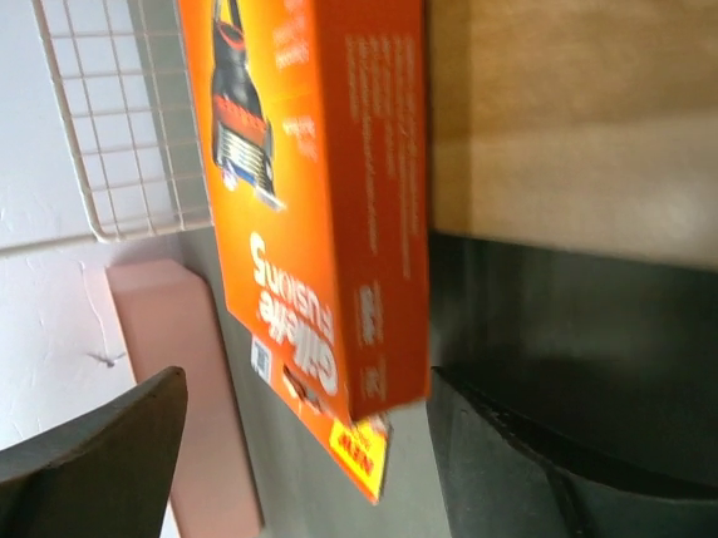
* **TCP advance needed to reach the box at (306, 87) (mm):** 14
